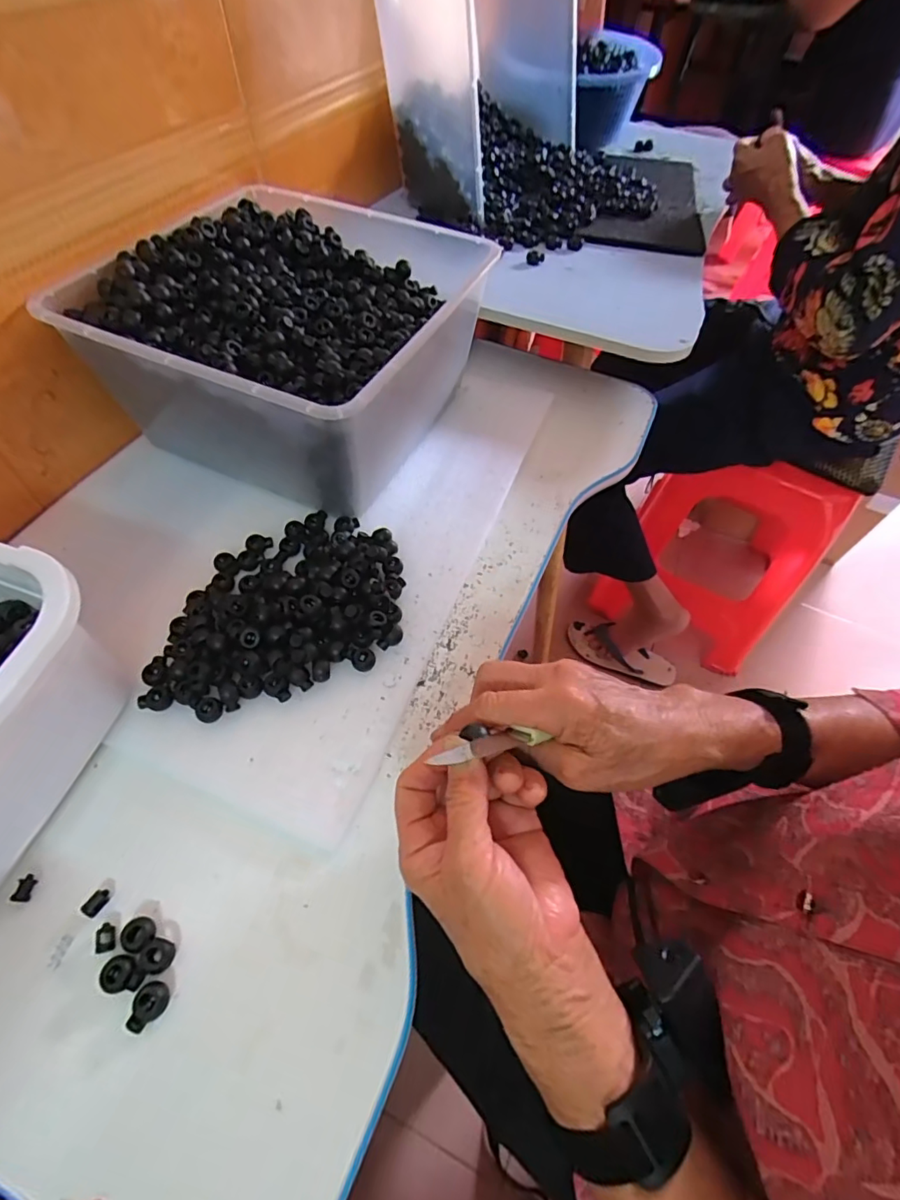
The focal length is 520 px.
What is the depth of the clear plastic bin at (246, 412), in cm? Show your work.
Edges: (32, 299), (439, 418)
Actual size ≈ 41.2 cm
Size in the image = √((439 − 32)² + (418 − 299)²) = 424 px
Distance = focal length × actual size / size in the image = 520 × 41.2 / 424 = 50.5 cm
